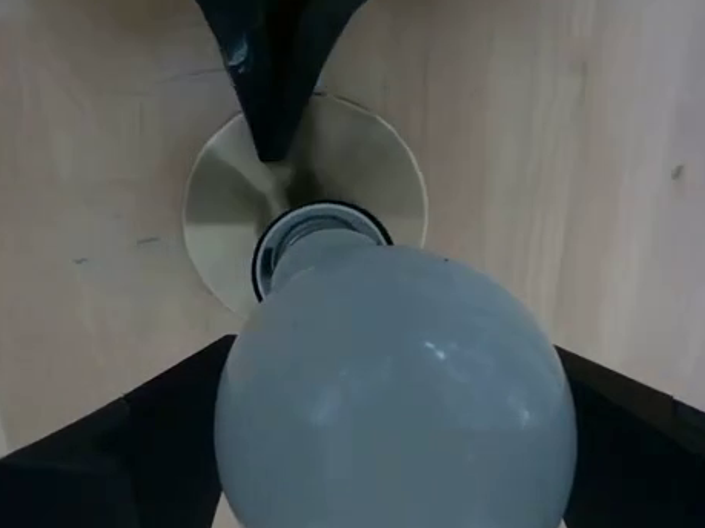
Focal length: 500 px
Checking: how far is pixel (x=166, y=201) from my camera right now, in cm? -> about 19.6 cm
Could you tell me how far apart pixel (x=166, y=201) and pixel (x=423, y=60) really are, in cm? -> about 11.6 cm
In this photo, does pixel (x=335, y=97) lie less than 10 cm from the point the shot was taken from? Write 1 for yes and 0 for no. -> 0
